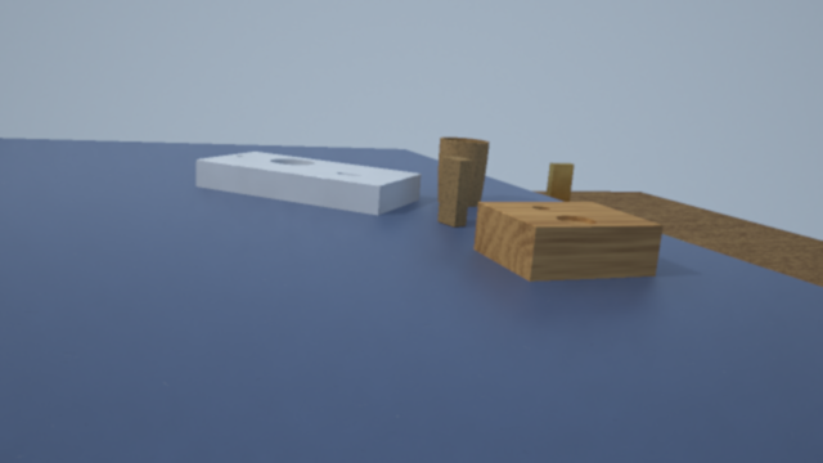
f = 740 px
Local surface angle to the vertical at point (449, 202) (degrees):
0
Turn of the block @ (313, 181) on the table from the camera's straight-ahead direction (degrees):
69
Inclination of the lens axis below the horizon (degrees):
13
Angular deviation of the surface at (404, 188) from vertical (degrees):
0
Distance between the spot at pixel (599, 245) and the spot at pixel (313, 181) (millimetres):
305
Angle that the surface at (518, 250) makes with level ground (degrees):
90
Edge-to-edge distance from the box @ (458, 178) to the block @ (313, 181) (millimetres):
57
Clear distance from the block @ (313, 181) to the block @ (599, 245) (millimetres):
136
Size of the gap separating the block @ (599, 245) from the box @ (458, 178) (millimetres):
76
